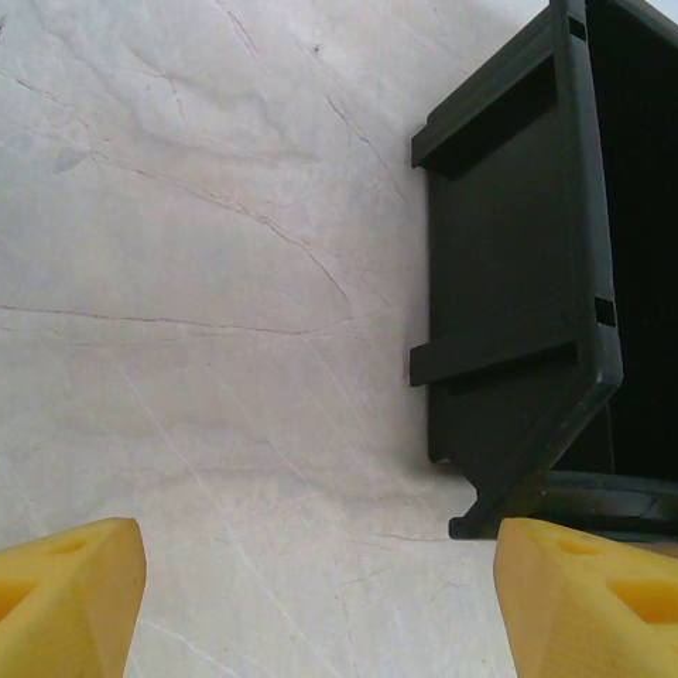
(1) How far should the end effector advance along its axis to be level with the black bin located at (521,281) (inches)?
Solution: 3.6 in
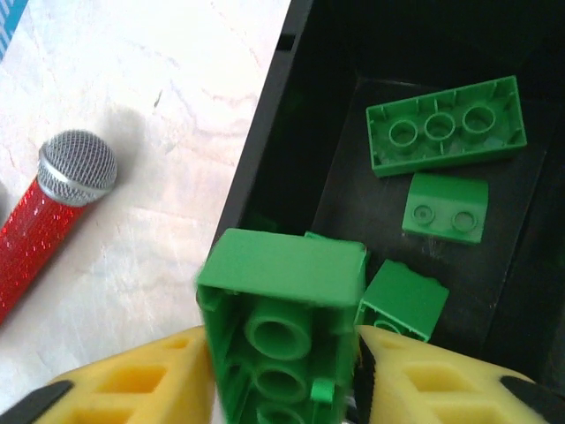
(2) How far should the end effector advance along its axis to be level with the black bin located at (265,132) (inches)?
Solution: 2.6 in
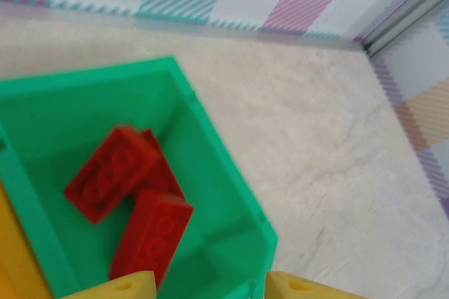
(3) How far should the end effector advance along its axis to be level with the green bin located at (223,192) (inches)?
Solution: 4.0 in
